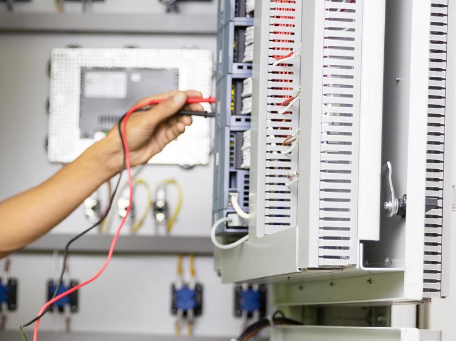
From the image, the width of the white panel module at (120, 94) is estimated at 0.9 ft.
